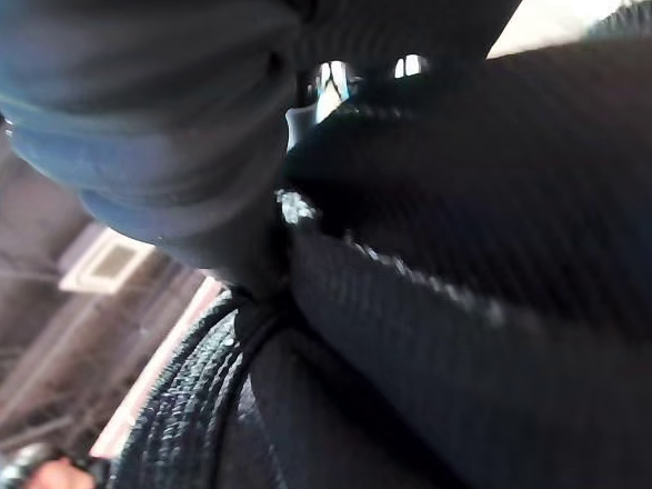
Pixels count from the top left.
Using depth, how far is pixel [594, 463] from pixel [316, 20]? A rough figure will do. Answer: 10 centimetres
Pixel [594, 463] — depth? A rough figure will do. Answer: 6 centimetres
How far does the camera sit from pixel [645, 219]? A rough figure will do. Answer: 7 centimetres
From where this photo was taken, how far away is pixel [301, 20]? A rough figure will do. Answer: 6 centimetres
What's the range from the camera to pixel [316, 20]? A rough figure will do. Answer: 7 centimetres
